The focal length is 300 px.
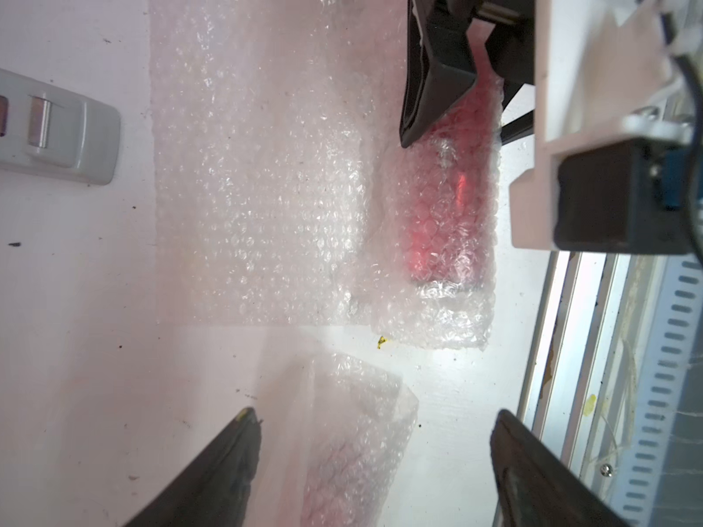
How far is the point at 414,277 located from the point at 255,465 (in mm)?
126

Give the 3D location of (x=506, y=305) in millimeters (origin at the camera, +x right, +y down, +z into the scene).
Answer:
(123, 30, 224)

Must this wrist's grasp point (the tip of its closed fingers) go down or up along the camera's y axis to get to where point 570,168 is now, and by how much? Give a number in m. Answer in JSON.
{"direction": "up", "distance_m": 0.078}

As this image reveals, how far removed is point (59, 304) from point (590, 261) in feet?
1.322

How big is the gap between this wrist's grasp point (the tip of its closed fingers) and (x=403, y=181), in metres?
0.134

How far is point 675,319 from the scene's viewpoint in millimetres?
219

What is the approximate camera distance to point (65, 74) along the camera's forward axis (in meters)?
0.217

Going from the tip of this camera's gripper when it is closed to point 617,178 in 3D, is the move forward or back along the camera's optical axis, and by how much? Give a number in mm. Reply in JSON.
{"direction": "back", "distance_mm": 18}

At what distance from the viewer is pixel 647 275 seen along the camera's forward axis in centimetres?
21.7

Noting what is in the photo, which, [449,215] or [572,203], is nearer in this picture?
[572,203]

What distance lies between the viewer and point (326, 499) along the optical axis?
0.592ft

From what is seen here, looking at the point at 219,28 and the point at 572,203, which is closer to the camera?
the point at 572,203

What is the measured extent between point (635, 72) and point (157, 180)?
10.40 inches

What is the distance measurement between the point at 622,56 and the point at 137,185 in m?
0.275

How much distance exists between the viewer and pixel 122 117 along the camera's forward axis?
0.219 meters

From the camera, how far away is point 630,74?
0.083m

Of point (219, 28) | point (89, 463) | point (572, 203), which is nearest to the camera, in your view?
point (572, 203)

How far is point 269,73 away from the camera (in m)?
0.213

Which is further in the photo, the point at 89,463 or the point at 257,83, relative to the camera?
the point at 89,463

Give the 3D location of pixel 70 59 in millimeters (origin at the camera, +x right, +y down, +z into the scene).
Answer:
(-194, -133, 216)

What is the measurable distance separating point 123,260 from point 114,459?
0.145m

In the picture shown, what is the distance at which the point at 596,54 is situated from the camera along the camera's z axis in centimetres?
9.1

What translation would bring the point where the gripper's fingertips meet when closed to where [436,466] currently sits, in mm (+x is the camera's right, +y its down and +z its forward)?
(63, 105, 141)

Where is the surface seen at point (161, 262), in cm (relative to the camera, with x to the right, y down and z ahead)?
(-13.9, -0.1, 22.7)

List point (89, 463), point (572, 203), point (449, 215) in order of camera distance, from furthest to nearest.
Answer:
1. point (89, 463)
2. point (449, 215)
3. point (572, 203)

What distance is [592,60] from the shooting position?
91 millimetres

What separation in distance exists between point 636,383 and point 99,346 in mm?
420
